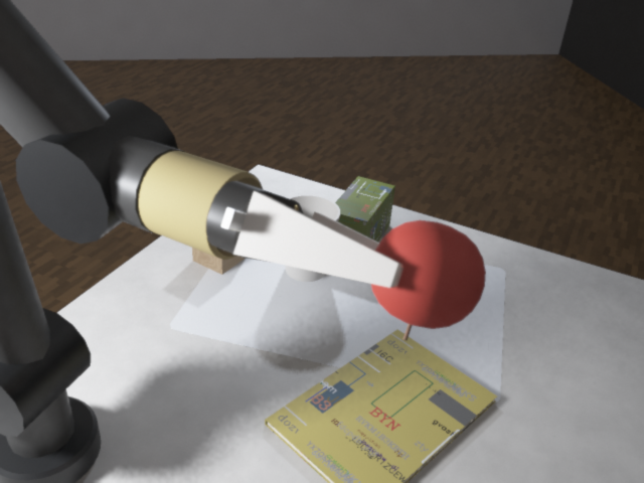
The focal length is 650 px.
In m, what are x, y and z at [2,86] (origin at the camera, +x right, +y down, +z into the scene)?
(-0.217, -0.105, 0.438)

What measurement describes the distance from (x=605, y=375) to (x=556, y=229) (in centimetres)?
192.0

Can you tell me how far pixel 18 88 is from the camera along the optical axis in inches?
17.33

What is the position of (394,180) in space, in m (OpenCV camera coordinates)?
(0.330, -0.275, 2.919)

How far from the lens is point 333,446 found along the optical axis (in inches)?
27.86

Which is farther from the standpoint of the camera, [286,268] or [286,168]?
[286,168]

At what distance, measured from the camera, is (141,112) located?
504 mm

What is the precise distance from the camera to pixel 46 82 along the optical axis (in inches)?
17.64

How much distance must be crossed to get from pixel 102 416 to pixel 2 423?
0.498 ft

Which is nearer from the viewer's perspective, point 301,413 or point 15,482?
point 15,482

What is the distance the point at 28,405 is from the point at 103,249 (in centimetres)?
186.3

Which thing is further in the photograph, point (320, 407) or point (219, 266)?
point (219, 266)

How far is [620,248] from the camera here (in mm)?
2562

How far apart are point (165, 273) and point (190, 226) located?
1.835 ft

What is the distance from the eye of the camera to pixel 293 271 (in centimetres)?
95.7

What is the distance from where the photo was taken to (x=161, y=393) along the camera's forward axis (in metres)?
0.77

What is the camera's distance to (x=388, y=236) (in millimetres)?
369
